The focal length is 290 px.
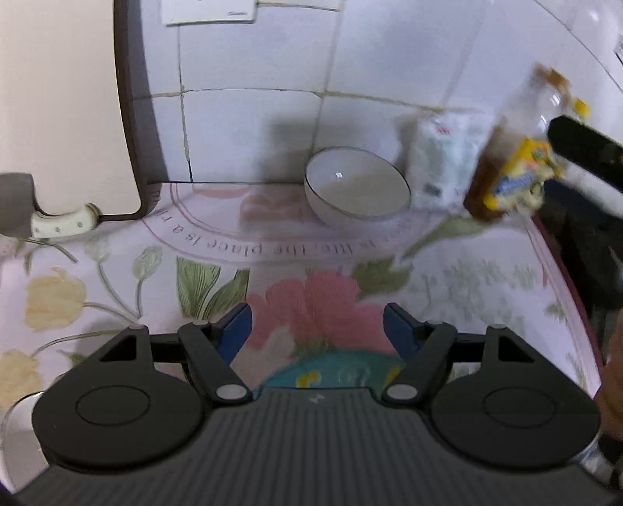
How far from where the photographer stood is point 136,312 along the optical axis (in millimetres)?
237

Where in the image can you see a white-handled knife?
(58, 222)

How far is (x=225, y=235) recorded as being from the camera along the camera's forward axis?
30.9 cm

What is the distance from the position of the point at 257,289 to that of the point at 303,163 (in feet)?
0.566

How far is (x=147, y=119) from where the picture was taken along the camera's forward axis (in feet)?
0.883

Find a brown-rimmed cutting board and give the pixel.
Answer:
(62,105)

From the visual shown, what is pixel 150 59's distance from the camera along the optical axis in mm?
216

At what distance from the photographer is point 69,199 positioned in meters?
0.255

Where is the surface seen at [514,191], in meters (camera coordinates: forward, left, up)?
(0.362, -0.300, 0.076)

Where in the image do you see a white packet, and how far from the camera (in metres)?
(444, 159), 0.326 metres

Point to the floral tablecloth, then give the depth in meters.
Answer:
(117, 280), 0.251 meters

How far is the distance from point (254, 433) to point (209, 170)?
13.61 inches

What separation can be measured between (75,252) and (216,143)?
0.705 ft

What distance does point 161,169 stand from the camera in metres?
0.326

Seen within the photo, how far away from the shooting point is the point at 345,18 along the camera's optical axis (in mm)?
220

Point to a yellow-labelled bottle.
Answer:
[514,167]

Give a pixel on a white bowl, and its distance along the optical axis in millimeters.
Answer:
(356, 186), 355 millimeters

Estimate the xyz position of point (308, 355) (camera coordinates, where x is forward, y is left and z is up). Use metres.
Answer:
(0.246, 0.005, -0.101)

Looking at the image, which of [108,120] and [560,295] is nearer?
[108,120]

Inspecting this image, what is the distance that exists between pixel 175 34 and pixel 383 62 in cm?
21.4

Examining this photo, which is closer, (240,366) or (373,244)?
(240,366)

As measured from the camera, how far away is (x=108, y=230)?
0.918 ft
